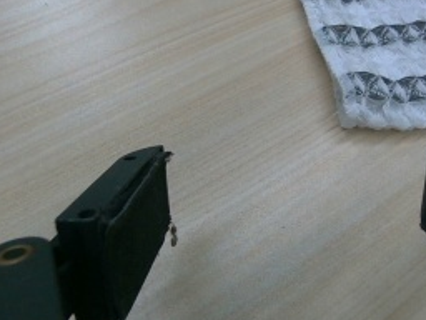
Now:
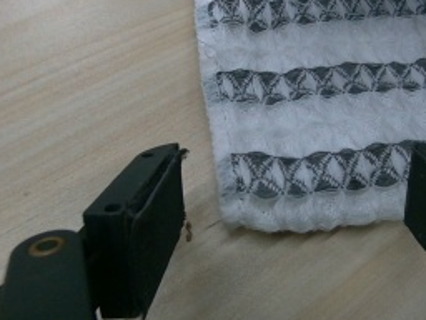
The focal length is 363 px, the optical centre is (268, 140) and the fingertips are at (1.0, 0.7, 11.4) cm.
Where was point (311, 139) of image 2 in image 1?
[399, 70]
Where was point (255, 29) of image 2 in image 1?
[344, 1]
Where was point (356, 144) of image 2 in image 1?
out of view
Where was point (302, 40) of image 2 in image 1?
[381, 8]
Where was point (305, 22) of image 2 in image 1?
out of view
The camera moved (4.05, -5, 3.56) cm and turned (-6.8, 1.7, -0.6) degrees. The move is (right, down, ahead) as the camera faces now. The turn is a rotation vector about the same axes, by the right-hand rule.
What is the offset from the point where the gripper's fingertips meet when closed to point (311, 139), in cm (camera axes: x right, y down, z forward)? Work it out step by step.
Match in image 1: (399, 70)
Lens distortion: small
With the camera's turn undone = (399, 70) rotated by (6.8, -1.7, 0.6) degrees = (392, 26)
Parallax in y = 26 - 139 = -113 px
Pixels from centre = 26 - 140 = -114 px
Depth = (focal length * move down - pixels from centre * move ahead) / parallax = (363 * (-5) - (-114) * 3.56) / (-113) = (-1815 - (-405.84)) / (-113) = -1409.16 / (-113) = 12.5 cm
Right of the camera = (x - centre x) * depth / focal length = (311 - 268) * 12.5 / 363 = 1.5 cm
Down from the camera = (y - centre y) * depth / focal length = (139 - 140) * 12.5 / 363 = 0.0 cm
Offset = (right, down, depth) - fingertips = (1.5, 0.0, 12.5) - (1.0, 0.7, 11.4) = (0.5, -0.7, 1.1) cm
If I closed now, would that point be between the fingertips? maybe
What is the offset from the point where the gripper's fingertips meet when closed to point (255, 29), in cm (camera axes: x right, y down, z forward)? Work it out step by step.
Match in image 1: (344, 1)
Lens distortion: small
With the camera's turn undone = (344, 1) rotated by (6.8, -1.7, 0.6) degrees = (338, -49)
Parallax in x = 338 - 255 = 83 px
Pixels from centre = 338 - 268 = 70 px
Depth = (focal length * move right - pixels from centre * move ahead) / parallax = (363 * 4.05 - 70 * 3.56) / 83 = (1470.15 - 249.2) / 83 = 1220.95 / 83 = 14.7 cm
Right of the camera = (x - centre x) * depth / focal length = (255 - 268) * 14.7 / 363 = -0.5 cm
Down from the camera = (y - centre y) * depth / focal length = (29 - 140) * 14.7 / 363 = -4.5 cm
Offset = (right, down, depth) - fingertips = (-0.5, -4.5, 14.7) - (1.0, 0.7, 11.4) = (-1.5, -5.2, 3.3) cm
If I closed now, would that point be between the fingertips? no
